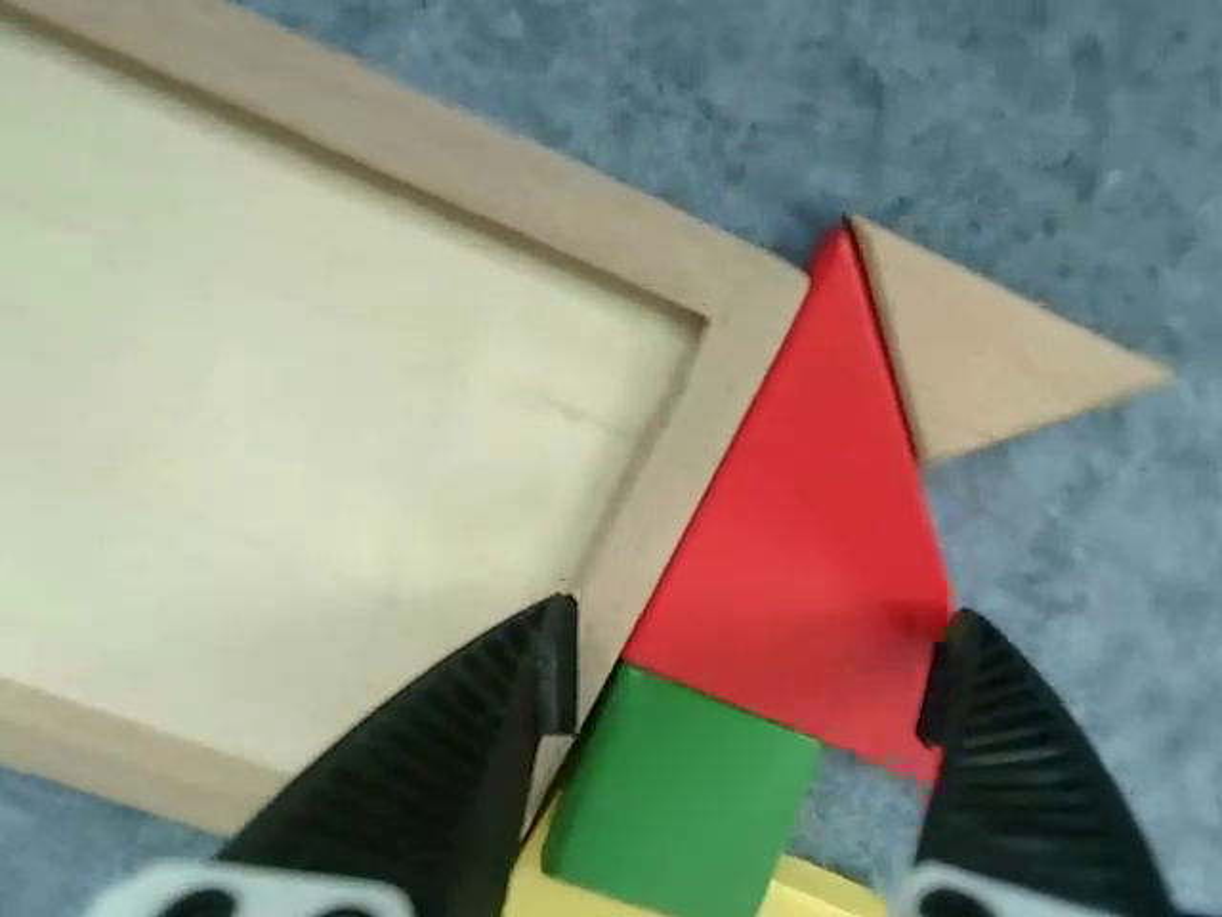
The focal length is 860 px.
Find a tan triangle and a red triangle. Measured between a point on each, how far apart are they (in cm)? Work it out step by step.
Tan triangle: pixel (974, 352), depth: about 11.5 cm
Red triangle: pixel (812, 526), depth: about 12.4 cm
Offset in the image plane: about 3.1 cm
Depth offset = 12.4 - 11.5 = 0.9 cm
Distance = sqrt(offset in the image plane^2 + depth offset^2) = sqrt(3.1^2 + 0.9^2) = 3.2 cm
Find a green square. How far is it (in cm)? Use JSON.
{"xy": [678, 774], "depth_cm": 13.5}
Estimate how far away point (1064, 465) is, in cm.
12.6
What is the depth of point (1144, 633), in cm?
13.6
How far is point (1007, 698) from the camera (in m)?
0.098
